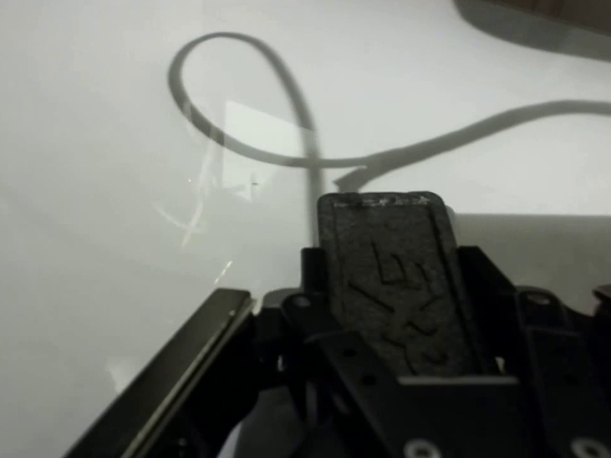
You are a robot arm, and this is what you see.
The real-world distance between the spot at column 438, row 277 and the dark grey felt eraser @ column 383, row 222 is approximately 2.8 centimeters.
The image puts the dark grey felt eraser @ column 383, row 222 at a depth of 16.6 centimeters.
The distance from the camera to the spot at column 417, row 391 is 9.2 centimeters.
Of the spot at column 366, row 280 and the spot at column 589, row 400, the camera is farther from the spot at column 366, row 280.
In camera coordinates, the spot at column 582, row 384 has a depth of 8.6 centimeters.
